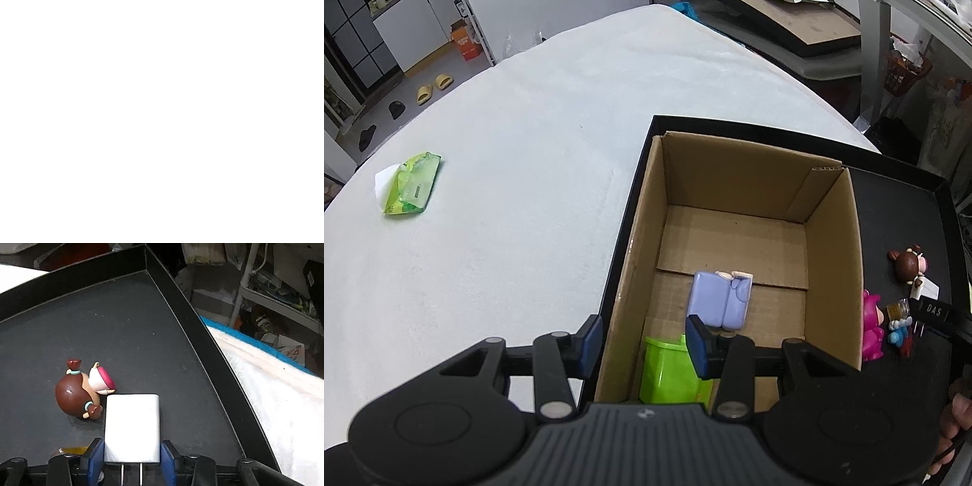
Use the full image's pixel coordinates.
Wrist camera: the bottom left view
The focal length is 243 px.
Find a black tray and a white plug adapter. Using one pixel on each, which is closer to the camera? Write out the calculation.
Black tray: at (46, 341), depth ≈ 21.5 cm
White plug adapter: at (132, 427), depth ≈ 13.5 cm
Depths: 13.5 < 21.5
Closer: white plug adapter
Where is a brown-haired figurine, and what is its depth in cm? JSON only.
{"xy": [79, 396], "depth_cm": 16.0}
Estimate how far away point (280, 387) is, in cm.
16.5
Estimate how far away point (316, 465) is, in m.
0.136
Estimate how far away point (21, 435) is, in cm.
17.6
